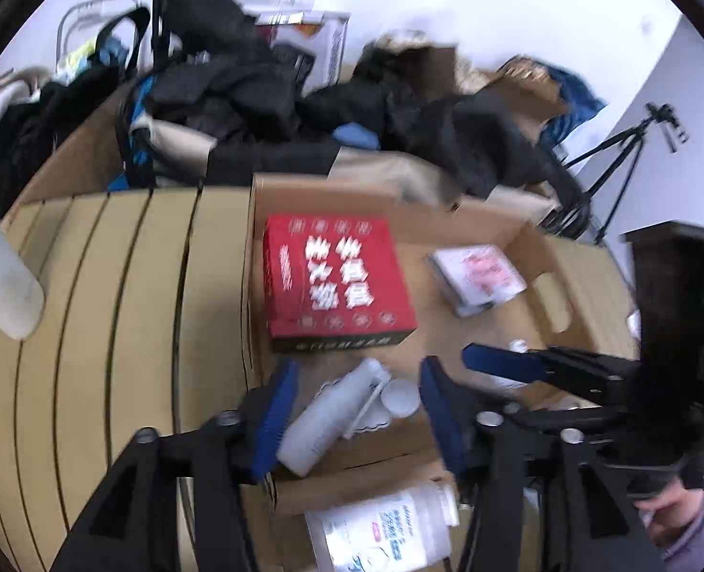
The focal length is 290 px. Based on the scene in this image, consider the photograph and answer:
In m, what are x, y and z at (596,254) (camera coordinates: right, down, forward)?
(0.570, -0.076, 0.506)

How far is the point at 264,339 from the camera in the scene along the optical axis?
202 millimetres

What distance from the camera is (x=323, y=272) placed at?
0.212m

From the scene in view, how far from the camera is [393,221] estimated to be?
0.871 ft

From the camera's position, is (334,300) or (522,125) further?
(522,125)

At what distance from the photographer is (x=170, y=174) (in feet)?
1.079

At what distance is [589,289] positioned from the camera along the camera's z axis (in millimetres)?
404

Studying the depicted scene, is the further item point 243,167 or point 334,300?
point 243,167

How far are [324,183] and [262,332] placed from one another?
0.396ft

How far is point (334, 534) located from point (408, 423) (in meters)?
0.104

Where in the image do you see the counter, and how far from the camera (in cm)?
(121, 317), 17.9 cm

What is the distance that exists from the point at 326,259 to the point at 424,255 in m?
0.122

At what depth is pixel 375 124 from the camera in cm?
51.2

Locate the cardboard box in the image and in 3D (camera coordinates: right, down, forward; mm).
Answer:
[574,270], at (399, -29, 416)

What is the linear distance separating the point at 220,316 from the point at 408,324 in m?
0.141

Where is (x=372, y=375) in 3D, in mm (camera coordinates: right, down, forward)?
(14, 63, 200)

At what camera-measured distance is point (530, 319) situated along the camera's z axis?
0.298 m

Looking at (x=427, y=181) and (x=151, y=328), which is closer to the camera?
(x=151, y=328)

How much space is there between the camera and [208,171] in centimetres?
32.5
